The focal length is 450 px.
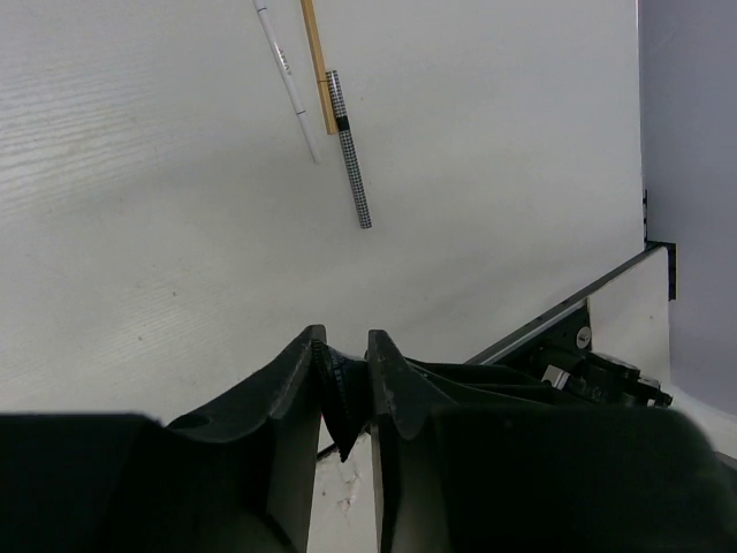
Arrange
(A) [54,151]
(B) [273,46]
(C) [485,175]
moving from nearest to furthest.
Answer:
(A) [54,151] < (B) [273,46] < (C) [485,175]

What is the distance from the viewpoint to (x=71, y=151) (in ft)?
0.92

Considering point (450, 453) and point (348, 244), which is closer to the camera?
point (450, 453)

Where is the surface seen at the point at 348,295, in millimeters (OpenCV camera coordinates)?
(-14, 11, 401)

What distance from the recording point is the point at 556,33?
0.46m

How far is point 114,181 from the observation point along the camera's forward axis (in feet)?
0.97

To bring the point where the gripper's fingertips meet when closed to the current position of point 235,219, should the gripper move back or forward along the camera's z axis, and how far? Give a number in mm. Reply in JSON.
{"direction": "forward", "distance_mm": 189}

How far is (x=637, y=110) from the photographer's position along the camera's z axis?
1.815 feet

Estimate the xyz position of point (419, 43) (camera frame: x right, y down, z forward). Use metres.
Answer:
(0.048, -0.206, 0.383)

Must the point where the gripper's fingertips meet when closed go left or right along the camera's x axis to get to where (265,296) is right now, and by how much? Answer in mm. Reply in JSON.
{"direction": "left", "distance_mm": 74}

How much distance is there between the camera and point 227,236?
338 millimetres

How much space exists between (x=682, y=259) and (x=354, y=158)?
0.55 m

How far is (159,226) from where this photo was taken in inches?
12.34

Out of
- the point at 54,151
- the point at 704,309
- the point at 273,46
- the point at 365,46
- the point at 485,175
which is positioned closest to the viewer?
the point at 54,151

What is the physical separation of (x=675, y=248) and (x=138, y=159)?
69.7cm

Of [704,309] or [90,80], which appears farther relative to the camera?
[704,309]

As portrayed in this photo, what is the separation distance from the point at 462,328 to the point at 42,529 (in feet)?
1.54

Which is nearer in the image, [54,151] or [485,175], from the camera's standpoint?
[54,151]

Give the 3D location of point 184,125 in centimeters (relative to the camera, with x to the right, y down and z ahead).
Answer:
(-12.3, -10.9, 30.8)

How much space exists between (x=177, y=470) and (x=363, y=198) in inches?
13.89

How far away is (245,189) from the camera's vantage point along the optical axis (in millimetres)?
338

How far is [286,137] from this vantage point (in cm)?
34.5

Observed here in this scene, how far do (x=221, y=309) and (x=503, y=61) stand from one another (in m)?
0.35

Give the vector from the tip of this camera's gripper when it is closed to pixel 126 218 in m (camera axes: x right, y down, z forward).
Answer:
(-0.155, -0.061, 0.153)

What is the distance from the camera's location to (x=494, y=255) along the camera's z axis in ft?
1.58

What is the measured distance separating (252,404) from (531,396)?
14.5 centimetres

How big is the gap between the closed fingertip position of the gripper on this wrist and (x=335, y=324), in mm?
254
